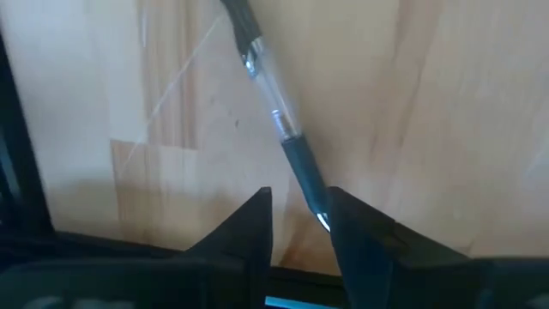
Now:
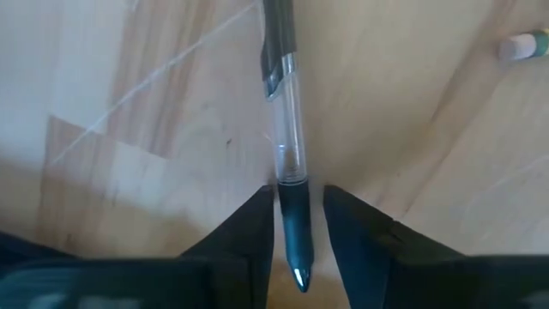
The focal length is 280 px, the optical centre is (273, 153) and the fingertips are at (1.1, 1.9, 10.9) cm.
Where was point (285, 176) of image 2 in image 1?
[284, 135]
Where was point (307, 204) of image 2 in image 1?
[312, 158]
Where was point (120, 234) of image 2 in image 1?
[178, 220]
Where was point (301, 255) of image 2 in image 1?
[319, 202]
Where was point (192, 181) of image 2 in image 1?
[220, 162]
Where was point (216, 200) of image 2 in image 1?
[241, 174]
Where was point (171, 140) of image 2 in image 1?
[195, 134]
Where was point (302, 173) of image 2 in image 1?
[297, 130]
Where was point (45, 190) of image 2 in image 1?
[119, 197]
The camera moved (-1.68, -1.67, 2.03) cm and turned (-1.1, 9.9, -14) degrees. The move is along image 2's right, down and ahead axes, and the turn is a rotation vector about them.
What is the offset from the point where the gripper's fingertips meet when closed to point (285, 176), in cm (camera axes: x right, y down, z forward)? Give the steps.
Match in image 1: (284, 135)
Lens distortion: small
Without the rotation = (284, 135) rotated by (1.1, -9.9, 14) degrees = (241, 127)
Parallax in y = 127 − 176 = -49 px
Pixels from centre = 127 − 153 = -26 px
Depth = (focal length × move down − pixels from centre × move ahead) / parallax = (280 × (-1.67) − (-26) × 2.03) / (-49) = (-467.6 − (-52.78)) / (-49) = -414.82 / (-49) = 8.5 cm
Right of the camera = (x − centre x) × depth / focal length = (285 − 273) × 8.5 / 280 = 0.4 cm
Down from the camera = (y − centre y) × depth / focal length = (176 − 153) × 8.5 / 280 = 0.7 cm
From the fingertips = (right, down, depth) − fingertips = (0.4, 0.7, 8.5) − (1.1, 1.9, 10.9) = (-0.7, -1.2, -2.4) cm
Between the fingers? no
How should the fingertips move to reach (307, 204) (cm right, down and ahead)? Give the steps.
Match in image 1: (312, 158)
Lens distortion: small
Without the rotation = (312, 158) rotated by (1.1, -9.9, 14) degrees = (262, 156)
Parallax in y = 156 − 204 = -48 px
Pixels from centre = 156 − 153 = 3 px
Depth = (focal length × move down − pixels from centre × move ahead) / parallax = (280 × (-1.67) − 3 × 2.03) / (-48) = (-467.6 − 6.09) / (-48) = -473.69 / (-48) = 9.9 cm
Right of the camera = (x − centre x) × depth / focal length = (307 − 273) × 9.9 / 280 = 1.2 cm
Down from the camera = (y − centre y) × depth / focal length = (204 − 153) × 9.9 / 280 = 1.8 cm
From the fingertips = (right, down, depth) − fingertips = (1.2, 1.8, 9.9) − (1.1, 1.9, 10.9) = (0.1, -0.1, -1.0) cm
Between the fingers? yes
